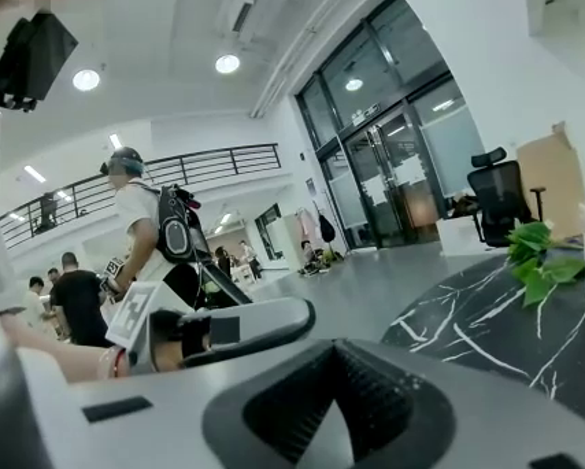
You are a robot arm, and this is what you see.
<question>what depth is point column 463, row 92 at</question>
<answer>The depth is 1.81m.</answer>
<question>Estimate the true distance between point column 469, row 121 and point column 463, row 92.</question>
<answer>Approximately 0.48m.</answer>
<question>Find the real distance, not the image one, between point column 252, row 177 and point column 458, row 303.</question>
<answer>5.39m</answer>
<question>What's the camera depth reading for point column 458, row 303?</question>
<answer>It's 0.35m away.</answer>
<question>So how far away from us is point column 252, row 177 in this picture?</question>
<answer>5.31m.</answer>
